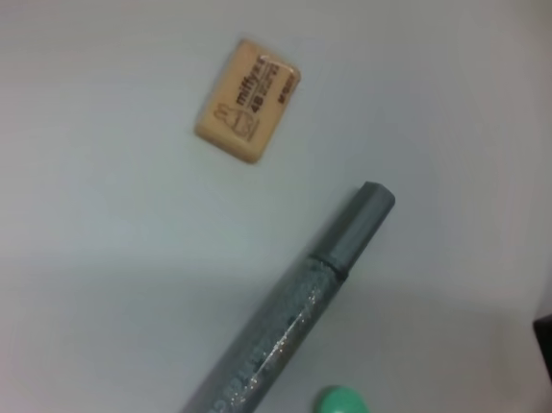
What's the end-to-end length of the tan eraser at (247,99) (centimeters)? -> Probably 3.4 centimeters.
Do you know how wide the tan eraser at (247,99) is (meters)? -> Close to 0.023 meters.
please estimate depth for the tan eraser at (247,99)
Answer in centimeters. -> Approximately 17.8 centimeters.
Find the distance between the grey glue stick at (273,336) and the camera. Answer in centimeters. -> The camera is 17.0 centimeters from the grey glue stick at (273,336).
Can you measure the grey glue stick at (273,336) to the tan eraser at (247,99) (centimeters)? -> 7.2 centimeters or so.
